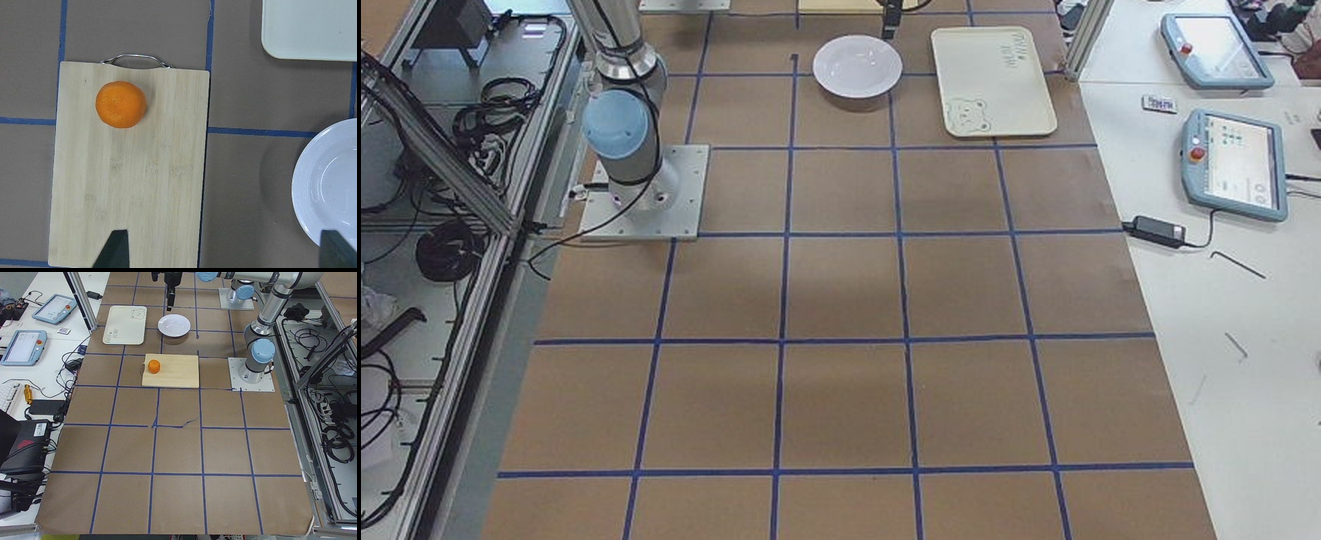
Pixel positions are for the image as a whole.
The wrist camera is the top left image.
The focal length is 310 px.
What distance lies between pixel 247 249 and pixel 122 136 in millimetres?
282

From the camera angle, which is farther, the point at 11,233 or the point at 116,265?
the point at 11,233

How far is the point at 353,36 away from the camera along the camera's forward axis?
1.662 feet

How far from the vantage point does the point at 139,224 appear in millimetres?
515

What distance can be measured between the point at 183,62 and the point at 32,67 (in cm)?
25.2

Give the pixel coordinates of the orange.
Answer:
(121, 104)

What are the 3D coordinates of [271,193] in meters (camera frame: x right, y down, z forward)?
(0.156, 0.100, 0.520)

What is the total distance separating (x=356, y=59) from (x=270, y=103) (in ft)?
0.520

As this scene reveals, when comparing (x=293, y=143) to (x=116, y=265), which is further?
(x=293, y=143)

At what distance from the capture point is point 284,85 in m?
0.515

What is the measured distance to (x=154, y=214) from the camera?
0.514 metres

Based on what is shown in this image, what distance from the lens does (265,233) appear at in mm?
521

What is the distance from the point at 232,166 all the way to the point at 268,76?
16.1 cm

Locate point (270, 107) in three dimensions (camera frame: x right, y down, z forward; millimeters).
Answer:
(153, -45, 517)

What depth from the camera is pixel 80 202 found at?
0.520 metres

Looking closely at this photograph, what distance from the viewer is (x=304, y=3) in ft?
1.668

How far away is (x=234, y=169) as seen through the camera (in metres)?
0.521
